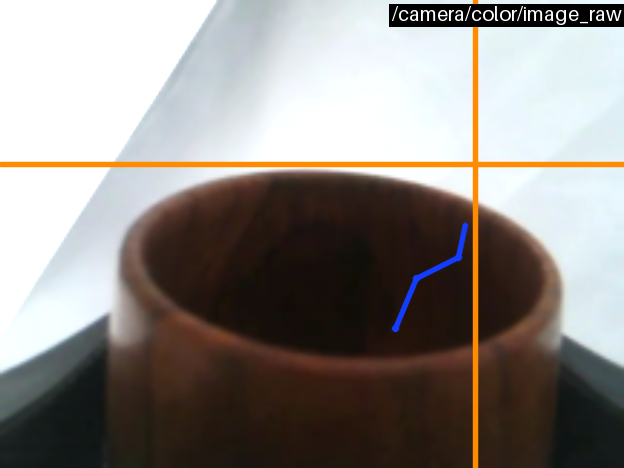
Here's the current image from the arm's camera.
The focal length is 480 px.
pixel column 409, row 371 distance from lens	0.058 meters
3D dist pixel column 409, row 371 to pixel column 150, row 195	0.378 meters
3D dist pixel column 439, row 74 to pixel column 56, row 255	0.346 meters
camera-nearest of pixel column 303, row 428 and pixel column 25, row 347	pixel column 303, row 428
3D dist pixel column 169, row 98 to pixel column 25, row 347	0.262 meters
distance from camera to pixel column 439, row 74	0.319 meters
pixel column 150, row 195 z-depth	0.405 meters
